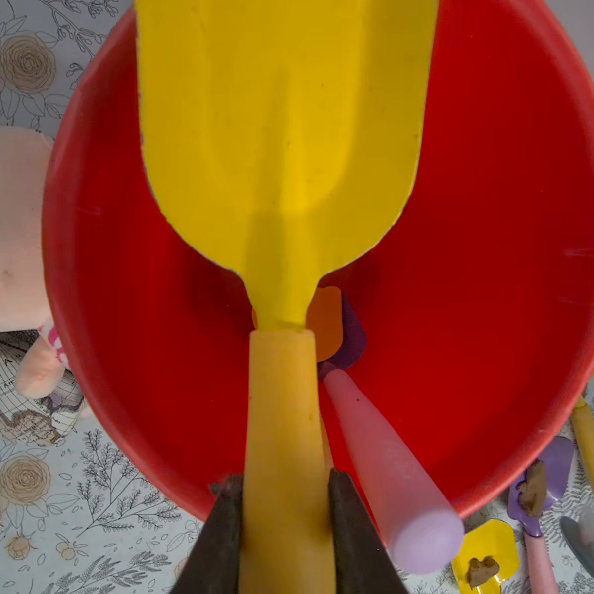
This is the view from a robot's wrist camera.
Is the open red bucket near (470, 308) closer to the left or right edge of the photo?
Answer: right
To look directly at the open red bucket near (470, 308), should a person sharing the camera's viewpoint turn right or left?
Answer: right
